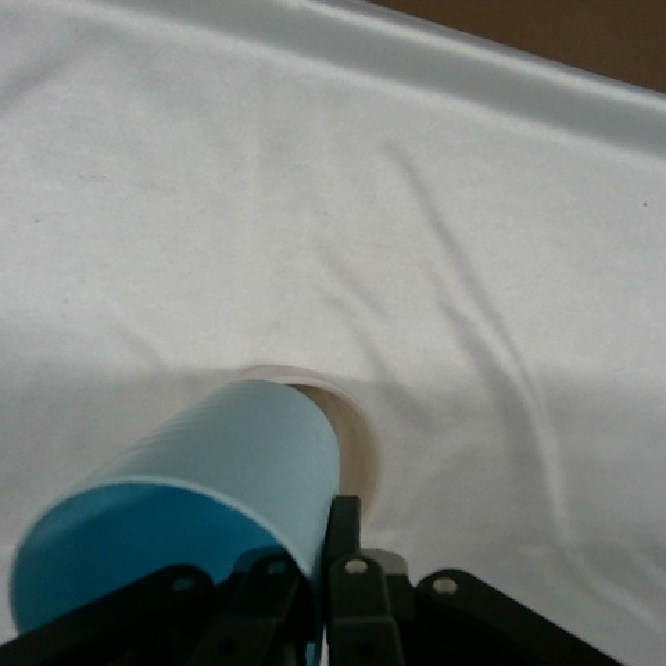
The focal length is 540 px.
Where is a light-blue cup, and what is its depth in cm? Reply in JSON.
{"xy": [237, 477], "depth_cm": 11.9}
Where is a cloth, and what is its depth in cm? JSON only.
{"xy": [540, 257], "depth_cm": 37.0}
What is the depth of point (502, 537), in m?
0.38
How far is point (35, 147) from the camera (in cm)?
29.6
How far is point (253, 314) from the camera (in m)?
0.33
